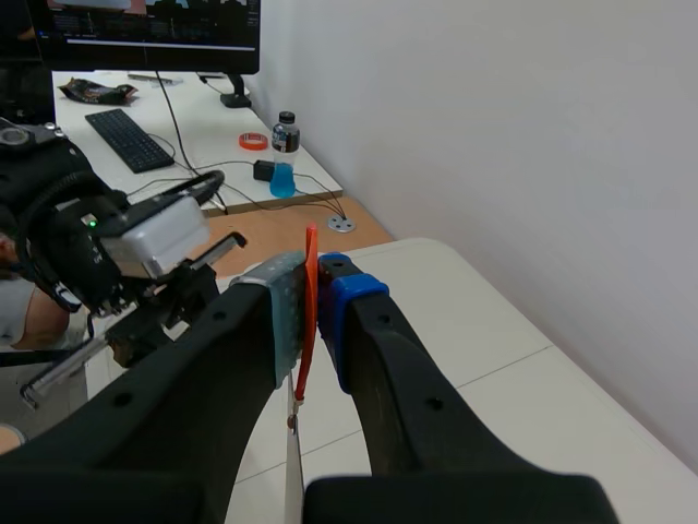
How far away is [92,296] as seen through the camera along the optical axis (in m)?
0.238

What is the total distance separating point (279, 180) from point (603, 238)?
795 millimetres

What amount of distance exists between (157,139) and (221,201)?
0.397 m

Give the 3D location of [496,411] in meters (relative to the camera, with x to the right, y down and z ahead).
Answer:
(0.163, 0.174, 0.488)

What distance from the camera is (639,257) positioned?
1.934 feet

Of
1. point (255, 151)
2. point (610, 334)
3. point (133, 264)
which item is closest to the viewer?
point (133, 264)

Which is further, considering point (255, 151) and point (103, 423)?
point (255, 151)

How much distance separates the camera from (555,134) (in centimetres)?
66.0

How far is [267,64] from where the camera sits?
5.102 ft

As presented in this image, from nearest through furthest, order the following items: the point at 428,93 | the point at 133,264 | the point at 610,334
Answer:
1. the point at 133,264
2. the point at 610,334
3. the point at 428,93

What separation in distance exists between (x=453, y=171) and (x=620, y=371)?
1.520ft

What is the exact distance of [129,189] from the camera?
106.6 centimetres

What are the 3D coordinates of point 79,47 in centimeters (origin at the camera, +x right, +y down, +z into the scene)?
(-76.2, -58.4, 116.1)

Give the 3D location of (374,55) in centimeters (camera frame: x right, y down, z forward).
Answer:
(4.6, -48.2, 100.2)

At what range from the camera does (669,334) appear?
1.889ft

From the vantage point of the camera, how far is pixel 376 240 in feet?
3.580

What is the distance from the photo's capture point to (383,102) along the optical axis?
3.332ft

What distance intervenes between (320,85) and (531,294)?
2.845 ft

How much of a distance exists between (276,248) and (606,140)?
2.261 ft

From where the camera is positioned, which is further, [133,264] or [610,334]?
[610,334]

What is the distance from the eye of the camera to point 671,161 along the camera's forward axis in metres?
0.534

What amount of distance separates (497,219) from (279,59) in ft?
3.410

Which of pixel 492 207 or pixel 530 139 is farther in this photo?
pixel 492 207
